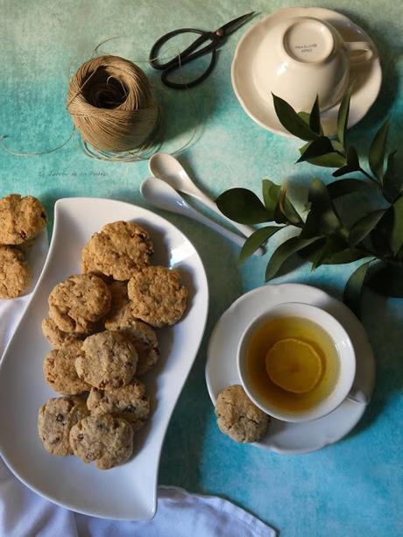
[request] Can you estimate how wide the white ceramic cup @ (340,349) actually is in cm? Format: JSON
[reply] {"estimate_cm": 9.4}
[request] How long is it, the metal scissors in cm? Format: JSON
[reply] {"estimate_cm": 10.3}
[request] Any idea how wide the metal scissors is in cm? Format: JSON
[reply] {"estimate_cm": 4.9}
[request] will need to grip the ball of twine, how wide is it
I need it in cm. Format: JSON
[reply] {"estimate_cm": 7.2}
